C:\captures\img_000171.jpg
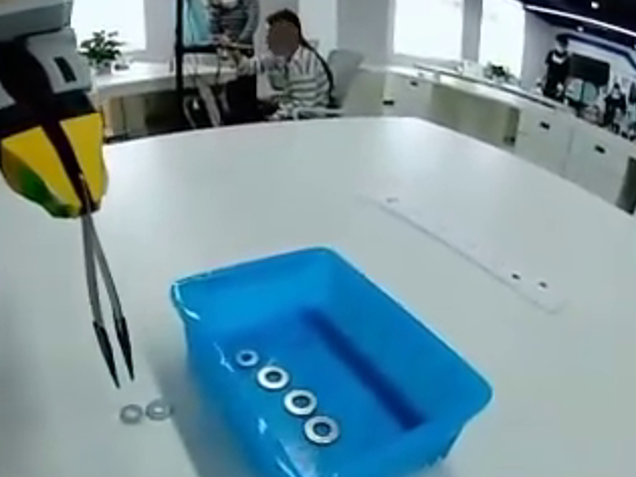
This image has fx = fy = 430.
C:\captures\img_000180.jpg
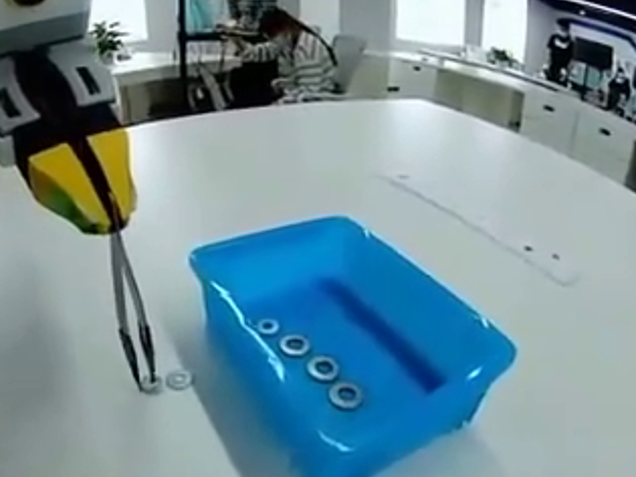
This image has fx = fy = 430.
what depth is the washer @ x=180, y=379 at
Depth: 0.23 m.
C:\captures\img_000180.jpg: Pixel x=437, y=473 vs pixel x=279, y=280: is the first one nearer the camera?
Yes.
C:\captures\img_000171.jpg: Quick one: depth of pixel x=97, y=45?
The depth is 2.71 m.
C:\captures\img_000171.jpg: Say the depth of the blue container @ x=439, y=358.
Roughly 0.23 m.
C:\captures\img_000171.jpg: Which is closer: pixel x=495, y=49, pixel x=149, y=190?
It's pixel x=149, y=190.
